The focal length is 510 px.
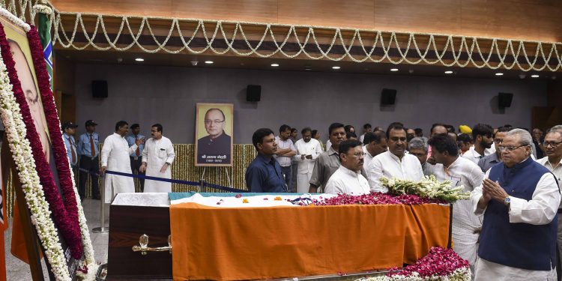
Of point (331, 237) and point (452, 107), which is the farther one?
point (452, 107)

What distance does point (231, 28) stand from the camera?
31.5 ft

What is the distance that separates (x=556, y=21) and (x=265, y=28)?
7.01 m

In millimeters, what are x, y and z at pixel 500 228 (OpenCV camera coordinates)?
(1580, 637, 3699)

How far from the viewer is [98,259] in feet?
18.6

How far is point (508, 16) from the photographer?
1150cm

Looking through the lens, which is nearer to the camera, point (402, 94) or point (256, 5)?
point (256, 5)

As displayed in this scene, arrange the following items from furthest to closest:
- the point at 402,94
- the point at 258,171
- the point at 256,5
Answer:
the point at 402,94 → the point at 256,5 → the point at 258,171

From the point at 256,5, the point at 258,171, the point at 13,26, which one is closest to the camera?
the point at 13,26

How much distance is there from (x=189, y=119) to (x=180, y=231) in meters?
9.22

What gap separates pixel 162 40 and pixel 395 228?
276 inches

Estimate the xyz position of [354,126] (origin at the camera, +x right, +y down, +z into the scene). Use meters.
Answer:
(1.83, -0.36, 12.87)

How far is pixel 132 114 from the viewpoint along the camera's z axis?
38.9 ft

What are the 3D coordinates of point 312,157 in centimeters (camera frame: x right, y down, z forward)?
(64, 36, 1064)

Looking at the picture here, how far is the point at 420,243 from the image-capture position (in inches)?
143

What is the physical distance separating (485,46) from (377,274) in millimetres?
8553

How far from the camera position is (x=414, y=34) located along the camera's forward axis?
1028cm

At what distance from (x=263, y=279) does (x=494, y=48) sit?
9175mm

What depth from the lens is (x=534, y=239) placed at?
3604 millimetres

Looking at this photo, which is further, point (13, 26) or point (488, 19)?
point (488, 19)

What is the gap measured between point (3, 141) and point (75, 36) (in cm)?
712

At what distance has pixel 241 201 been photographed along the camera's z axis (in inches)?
136

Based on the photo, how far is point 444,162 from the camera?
479 centimetres
